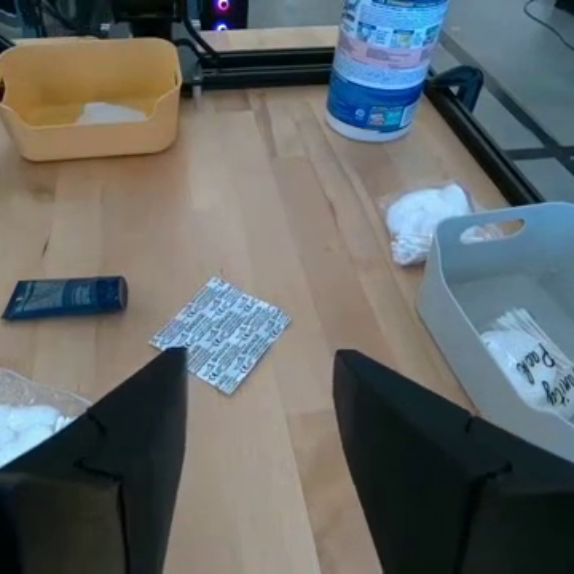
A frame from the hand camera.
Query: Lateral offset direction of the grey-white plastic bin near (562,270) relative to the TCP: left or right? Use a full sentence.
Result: For alignment with the grey-white plastic bin, the direction of travel is right.
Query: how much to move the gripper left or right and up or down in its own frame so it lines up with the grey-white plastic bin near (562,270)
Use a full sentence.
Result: To line the gripper up with the grey-white plastic bin near (562,270) in its own frame, it should move 28.5 cm to the right and 8.8 cm down.
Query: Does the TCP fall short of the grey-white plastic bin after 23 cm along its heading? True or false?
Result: True
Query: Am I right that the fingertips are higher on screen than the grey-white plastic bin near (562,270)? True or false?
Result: False.
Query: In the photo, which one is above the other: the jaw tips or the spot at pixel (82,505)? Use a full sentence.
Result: The jaw tips appear above the spot at pixel (82,505) in the photo.
